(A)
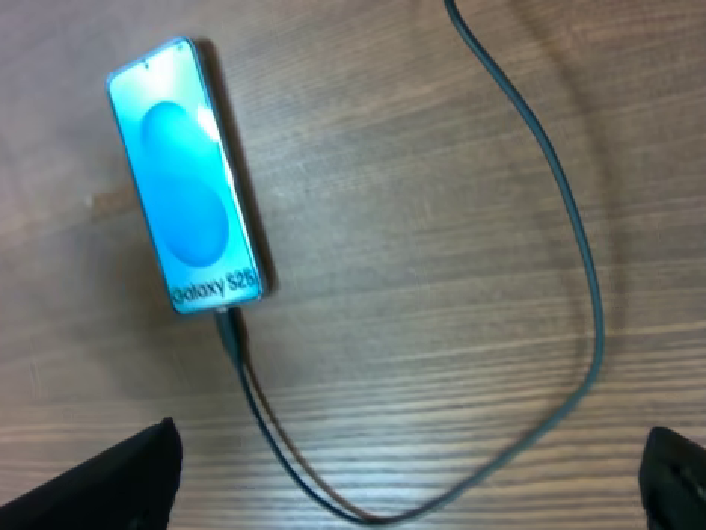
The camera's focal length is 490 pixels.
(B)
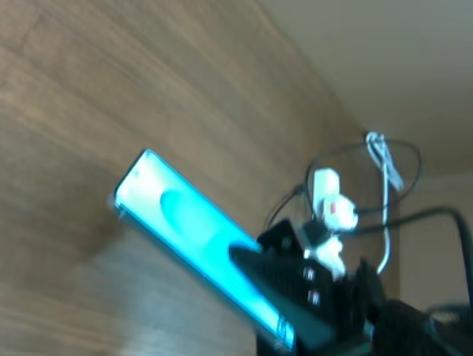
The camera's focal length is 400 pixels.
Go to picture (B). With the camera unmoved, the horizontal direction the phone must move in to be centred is right.
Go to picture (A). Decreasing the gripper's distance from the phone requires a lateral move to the left.
